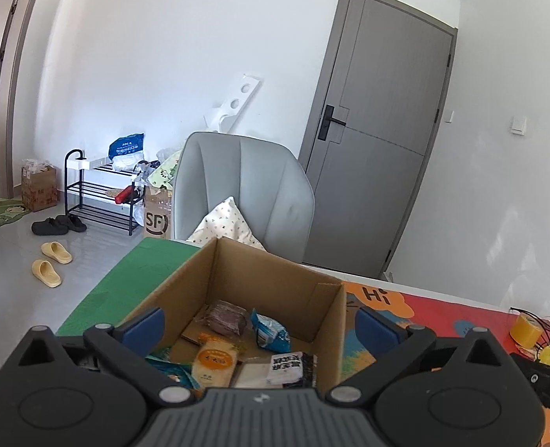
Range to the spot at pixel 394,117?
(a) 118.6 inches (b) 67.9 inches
(b) 67.9 inches
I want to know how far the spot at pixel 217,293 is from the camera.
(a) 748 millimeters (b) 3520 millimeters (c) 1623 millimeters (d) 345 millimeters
(d) 345 millimeters
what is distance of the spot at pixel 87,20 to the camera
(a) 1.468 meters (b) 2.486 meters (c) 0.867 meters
(a) 1.468 meters
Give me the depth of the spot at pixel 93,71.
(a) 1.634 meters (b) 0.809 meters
(a) 1.634 meters
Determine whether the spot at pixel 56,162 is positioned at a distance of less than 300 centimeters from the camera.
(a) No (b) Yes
(b) Yes
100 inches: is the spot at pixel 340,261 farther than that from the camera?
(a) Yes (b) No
(b) No
